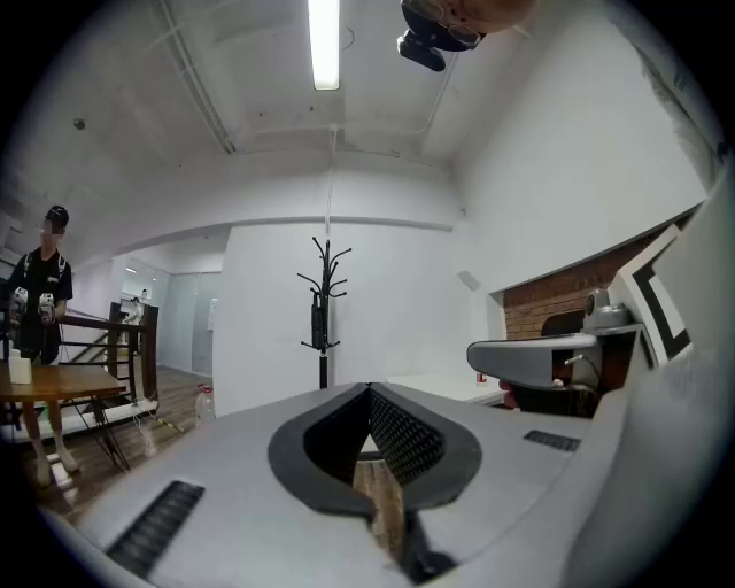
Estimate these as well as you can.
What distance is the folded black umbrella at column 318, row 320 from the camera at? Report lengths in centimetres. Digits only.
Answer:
106.7
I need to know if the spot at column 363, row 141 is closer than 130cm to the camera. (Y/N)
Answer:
N
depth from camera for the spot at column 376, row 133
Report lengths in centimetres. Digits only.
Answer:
175.8
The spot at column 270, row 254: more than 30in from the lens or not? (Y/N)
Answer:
Y
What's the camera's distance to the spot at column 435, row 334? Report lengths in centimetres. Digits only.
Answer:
148.6
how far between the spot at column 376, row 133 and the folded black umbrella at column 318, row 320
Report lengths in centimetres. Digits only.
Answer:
236.7
